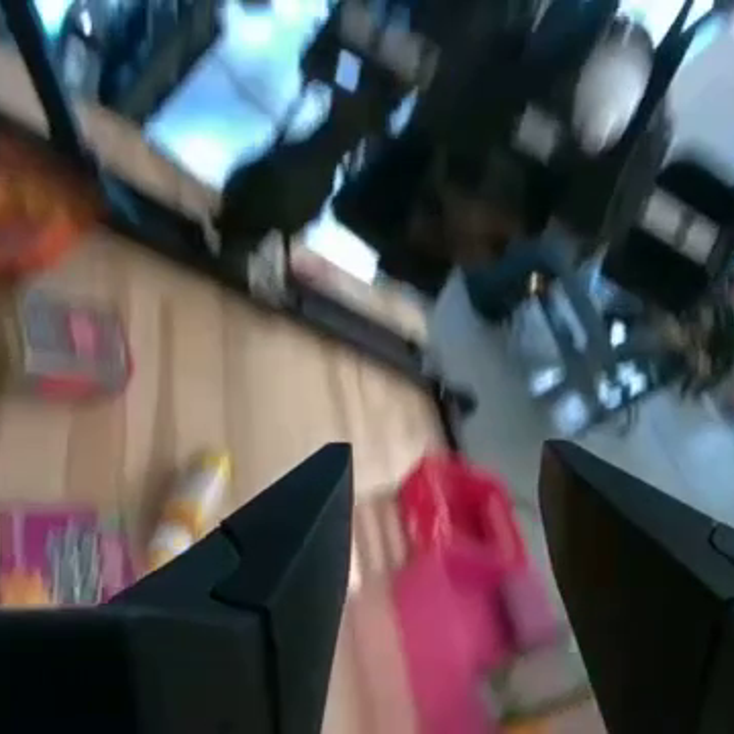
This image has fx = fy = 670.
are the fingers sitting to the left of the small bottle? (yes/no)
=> No
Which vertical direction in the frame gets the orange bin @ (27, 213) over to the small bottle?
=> Down
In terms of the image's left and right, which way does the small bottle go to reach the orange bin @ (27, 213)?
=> Left
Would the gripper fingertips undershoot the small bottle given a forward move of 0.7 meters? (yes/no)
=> No
